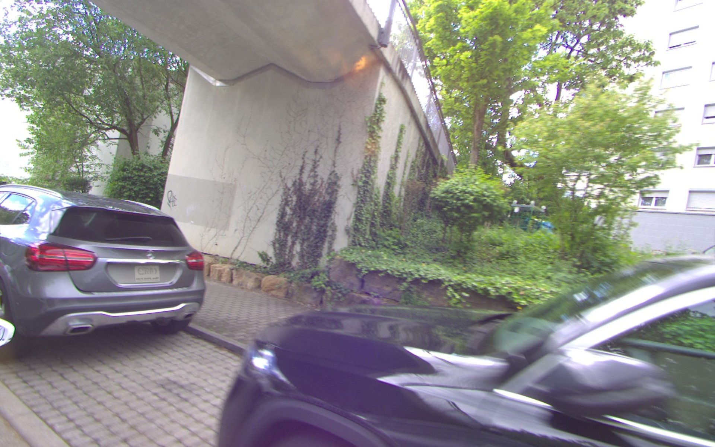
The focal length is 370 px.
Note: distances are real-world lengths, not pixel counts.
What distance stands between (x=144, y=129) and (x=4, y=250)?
17312mm

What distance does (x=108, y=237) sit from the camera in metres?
3.61

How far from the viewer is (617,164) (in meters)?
5.92

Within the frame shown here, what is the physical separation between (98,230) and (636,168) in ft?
22.2

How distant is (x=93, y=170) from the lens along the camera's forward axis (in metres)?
18.0

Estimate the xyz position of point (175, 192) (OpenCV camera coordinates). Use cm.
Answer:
(-489, -106, 982)

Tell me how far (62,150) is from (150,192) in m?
6.43

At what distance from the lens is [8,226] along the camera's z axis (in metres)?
3.43

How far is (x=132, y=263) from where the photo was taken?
3454mm

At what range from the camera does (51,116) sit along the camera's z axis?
1453 cm

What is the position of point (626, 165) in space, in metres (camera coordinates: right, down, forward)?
(3.98, -0.97, 5.48)

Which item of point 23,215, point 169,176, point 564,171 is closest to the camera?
point 23,215

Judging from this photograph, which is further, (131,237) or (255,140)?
(255,140)

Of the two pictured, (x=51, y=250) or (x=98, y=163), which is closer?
(x=51, y=250)

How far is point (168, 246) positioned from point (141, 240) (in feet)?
0.92

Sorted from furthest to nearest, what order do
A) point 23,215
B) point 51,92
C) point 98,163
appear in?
point 98,163 → point 51,92 → point 23,215

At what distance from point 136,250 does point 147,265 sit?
6.6 inches

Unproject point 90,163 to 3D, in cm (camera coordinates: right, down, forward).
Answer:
(-1210, -304, 1656)

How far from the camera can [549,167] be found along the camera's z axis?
21.6 feet

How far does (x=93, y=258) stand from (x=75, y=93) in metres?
12.6

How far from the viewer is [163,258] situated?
371 centimetres

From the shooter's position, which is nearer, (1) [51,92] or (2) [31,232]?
(2) [31,232]

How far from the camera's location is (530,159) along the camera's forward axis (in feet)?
20.6
